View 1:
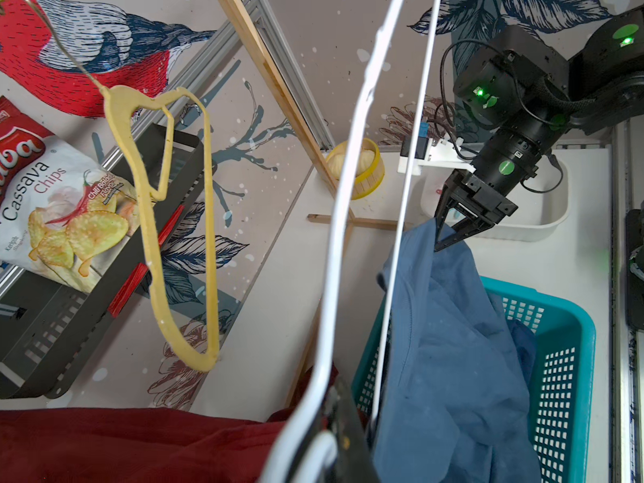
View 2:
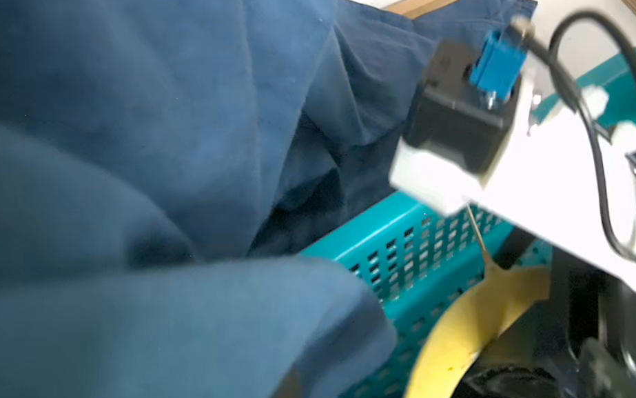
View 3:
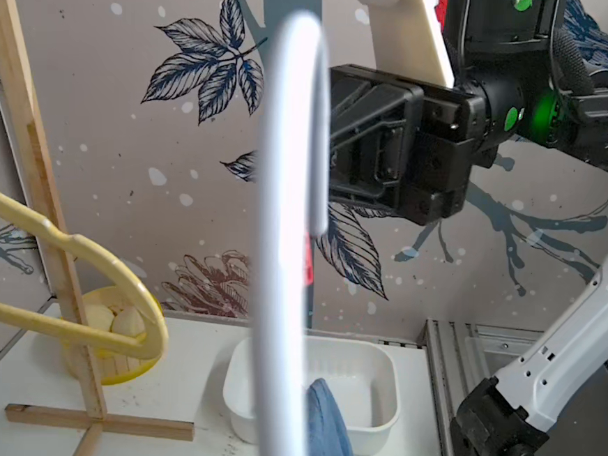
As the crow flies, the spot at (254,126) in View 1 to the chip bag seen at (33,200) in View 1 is 20.2 in.
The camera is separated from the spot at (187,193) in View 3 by 32.6 in.
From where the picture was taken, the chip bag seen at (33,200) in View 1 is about 14.0 in away.
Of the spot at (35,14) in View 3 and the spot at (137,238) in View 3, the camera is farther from the spot at (137,238) in View 3.
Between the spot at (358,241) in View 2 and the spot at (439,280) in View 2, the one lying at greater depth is the spot at (439,280) in View 2.
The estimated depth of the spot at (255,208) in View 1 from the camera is 31.3 in.
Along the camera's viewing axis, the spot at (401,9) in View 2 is 14.9 in out.
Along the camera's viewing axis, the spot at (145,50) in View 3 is 28.6 in out.
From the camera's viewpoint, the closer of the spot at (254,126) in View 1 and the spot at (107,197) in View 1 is the spot at (107,197) in View 1.
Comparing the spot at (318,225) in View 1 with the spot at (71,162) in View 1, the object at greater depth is the spot at (318,225) in View 1.
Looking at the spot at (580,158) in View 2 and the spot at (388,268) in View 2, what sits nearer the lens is the spot at (580,158) in View 2.
